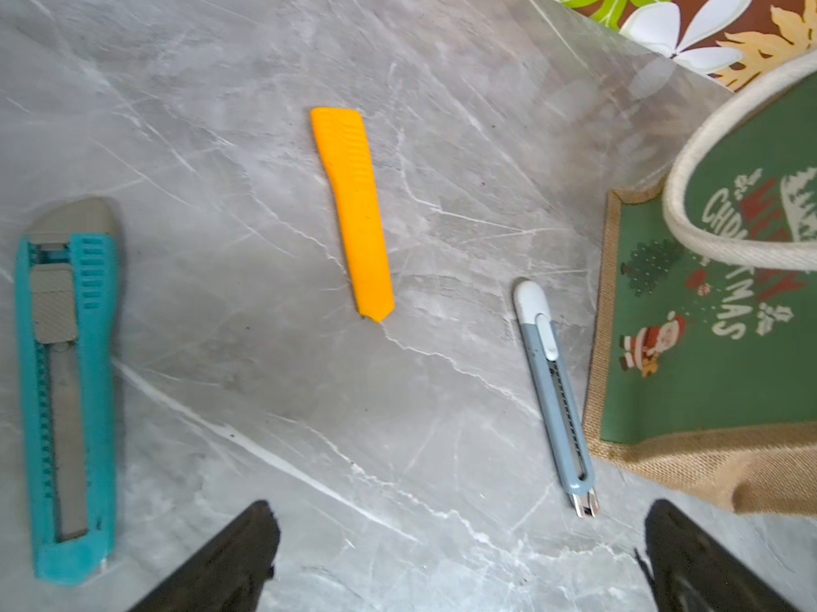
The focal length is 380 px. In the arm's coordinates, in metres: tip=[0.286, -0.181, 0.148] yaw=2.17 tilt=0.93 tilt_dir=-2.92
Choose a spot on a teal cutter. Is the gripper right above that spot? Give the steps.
Teal cutter: at (68, 247)
Going straight down, the gripper lands at: (349, 493)
Gap right in the image ≈ -0.144 m
Gap up in the image ≈ 0.103 m
Image right, in the arm's axes = (cos(yaw), sin(yaw)) = (cos(2.17), sin(2.17)) = (-0.564, 0.826)
Image up, in the arm's axes = (-sin(yaw), cos(yaw)) = (-0.826, -0.564)
Move = gap right · image right + gap up · image up = -0.144 · (-0.564, 0.826) + 0.103 · (-0.826, -0.564) = (-0.004, -0.177) m
Target = tip + move = (0.286, -0.181) + (-0.004, -0.177) = (0.282, -0.358) m
Length of the move = √((-0.004)² + (-0.177)²) = 0.177 m
Lined up (within 0.02 m)? 0.177 ≥ 0.02, so no
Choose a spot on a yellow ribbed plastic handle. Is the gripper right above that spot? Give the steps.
Yellow ribbed plastic handle: at (336, 124)
Going straight down, the gripper lands at: (349, 493)
Gap right in the image ≈ -0.036 m
Gap up in the image ≈ 0.215 m
Image right, in the arm's axes = (cos(yaw), sin(yaw)) = (cos(2.17), sin(2.17)) = (-0.564, 0.826)
Image up, in the arm's axes = (-sin(yaw), cos(yaw)) = (-0.826, -0.564)
Move = gap right · image right + gap up · image up = -0.036 · (-0.564, 0.826) + 0.215 · (-0.826, -0.564) = (-0.157, -0.151) m
Target = tip + move = (0.286, -0.181) + (-0.157, -0.151) = (0.129, -0.332) m
Length of the move = √((-0.157)² + (-0.151)²) = 0.218 m
Lined up (within 0.02 m)? 0.218 ≥ 0.02, so no
